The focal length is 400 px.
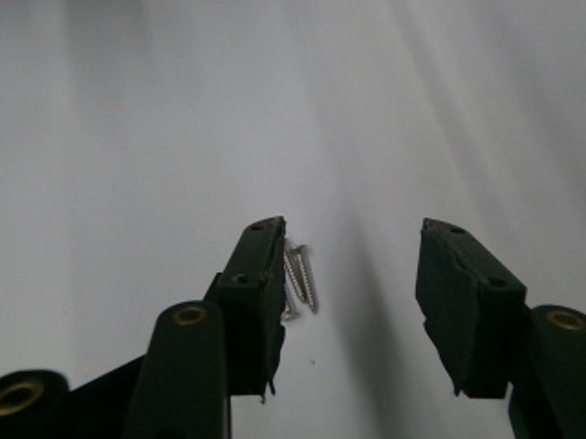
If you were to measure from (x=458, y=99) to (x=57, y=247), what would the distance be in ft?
0.588

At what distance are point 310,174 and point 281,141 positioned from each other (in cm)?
2.0

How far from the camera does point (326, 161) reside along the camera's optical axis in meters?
0.163

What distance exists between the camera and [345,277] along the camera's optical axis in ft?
0.483

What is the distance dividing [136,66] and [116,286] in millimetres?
107

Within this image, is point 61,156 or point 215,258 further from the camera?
point 61,156

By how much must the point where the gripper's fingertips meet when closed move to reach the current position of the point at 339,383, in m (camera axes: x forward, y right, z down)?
(0.024, 0.002, 0.050)

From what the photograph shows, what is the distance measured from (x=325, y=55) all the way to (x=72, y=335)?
0.517 feet

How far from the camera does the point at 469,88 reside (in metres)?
0.162

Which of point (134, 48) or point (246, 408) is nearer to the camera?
point (246, 408)

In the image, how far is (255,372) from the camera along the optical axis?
0.244 feet

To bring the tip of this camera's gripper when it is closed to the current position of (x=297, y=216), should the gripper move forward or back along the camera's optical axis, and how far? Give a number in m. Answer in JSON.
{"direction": "forward", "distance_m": 0.046}

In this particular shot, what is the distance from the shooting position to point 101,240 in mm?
169

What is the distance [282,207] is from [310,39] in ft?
0.274

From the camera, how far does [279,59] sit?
0.603ft

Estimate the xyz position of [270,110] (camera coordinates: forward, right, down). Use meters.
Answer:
(0.176, -0.010, -0.048)

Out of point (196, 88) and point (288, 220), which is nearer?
point (288, 220)

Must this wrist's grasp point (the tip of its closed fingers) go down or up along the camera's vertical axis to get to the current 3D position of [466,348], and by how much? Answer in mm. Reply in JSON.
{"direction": "down", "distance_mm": 17}

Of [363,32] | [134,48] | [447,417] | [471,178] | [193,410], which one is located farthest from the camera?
[134,48]

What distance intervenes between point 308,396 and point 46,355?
10.3cm

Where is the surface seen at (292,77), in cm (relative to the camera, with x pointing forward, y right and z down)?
(17.9, 0.0, -6.4)

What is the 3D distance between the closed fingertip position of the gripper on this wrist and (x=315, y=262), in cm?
4.1

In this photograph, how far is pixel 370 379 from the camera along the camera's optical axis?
0.135 m

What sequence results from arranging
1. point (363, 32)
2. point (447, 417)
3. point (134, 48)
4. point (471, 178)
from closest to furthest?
point (447, 417)
point (471, 178)
point (363, 32)
point (134, 48)

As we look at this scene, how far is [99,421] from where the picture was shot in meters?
0.060

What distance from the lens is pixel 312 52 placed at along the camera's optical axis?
182mm

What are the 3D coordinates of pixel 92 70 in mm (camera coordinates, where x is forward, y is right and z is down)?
(201, -99, -74)
